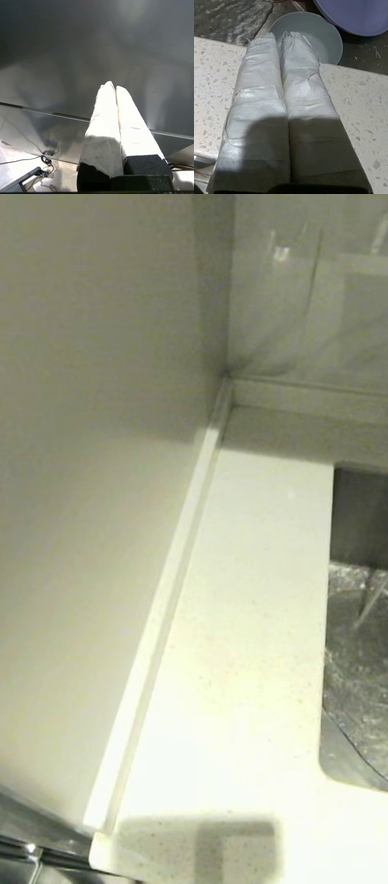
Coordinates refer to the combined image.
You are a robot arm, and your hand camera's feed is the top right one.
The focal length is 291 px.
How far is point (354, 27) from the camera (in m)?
0.48
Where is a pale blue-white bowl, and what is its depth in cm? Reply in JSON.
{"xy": [319, 33], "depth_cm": 49.5}
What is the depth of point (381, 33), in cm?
48.8
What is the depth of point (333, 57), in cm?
47.6
